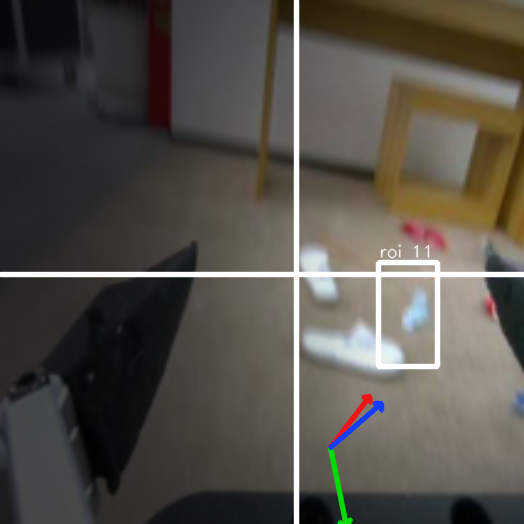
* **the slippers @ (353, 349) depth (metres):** 0.886
